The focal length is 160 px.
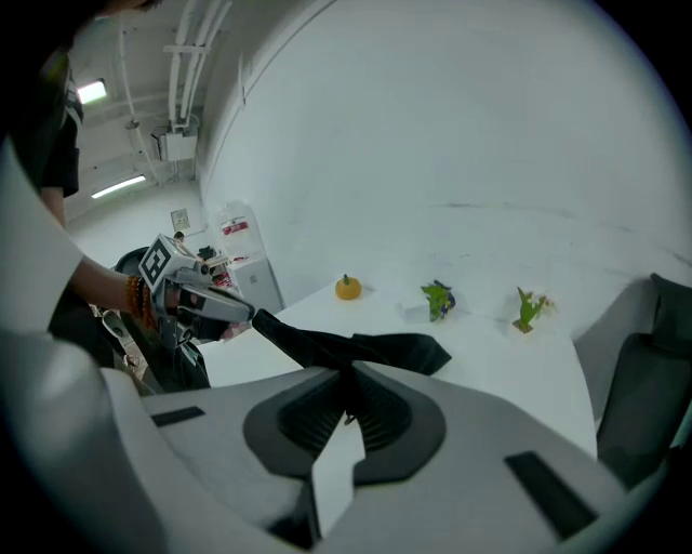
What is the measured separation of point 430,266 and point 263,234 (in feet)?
3.905

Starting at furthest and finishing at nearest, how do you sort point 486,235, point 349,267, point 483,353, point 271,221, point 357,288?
point 271,221
point 349,267
point 357,288
point 486,235
point 483,353

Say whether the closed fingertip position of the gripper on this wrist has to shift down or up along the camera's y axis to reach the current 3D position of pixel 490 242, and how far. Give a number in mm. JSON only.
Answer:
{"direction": "up", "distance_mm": 144}

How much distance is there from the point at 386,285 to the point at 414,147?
1.479 ft

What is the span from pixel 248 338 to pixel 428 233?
636mm

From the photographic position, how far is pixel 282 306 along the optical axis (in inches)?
55.44

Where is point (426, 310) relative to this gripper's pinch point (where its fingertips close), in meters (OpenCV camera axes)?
(0.214, 0.030, 0.306)

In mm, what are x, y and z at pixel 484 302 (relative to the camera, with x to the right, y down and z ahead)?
(385, 66, 385)

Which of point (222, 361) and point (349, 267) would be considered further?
point (349, 267)

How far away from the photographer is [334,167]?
0.541 metres

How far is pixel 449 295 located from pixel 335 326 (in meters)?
0.336

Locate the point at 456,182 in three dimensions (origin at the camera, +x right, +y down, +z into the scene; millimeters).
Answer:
(268, -242, 329)

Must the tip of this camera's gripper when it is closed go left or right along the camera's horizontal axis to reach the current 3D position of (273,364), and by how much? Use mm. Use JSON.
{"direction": "left", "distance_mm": 186}

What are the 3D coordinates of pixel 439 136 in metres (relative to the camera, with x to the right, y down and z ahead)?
(0.228, -0.361, 0.304)

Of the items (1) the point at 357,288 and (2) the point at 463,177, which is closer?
(2) the point at 463,177

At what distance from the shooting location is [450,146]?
300 mm

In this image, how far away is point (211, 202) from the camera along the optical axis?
93.37 inches

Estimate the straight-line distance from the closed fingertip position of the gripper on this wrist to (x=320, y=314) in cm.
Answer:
45.6

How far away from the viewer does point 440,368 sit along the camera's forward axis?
28.9 cm

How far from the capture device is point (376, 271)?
0.603m

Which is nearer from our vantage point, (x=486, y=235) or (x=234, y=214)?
(x=486, y=235)

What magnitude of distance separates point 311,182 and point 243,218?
0.789m

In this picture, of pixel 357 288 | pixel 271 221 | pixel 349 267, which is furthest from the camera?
pixel 271 221

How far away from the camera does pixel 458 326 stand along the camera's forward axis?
39.2 cm

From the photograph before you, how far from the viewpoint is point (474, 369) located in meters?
0.267

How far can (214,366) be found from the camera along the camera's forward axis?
34.9 centimetres

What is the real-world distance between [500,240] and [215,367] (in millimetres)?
818
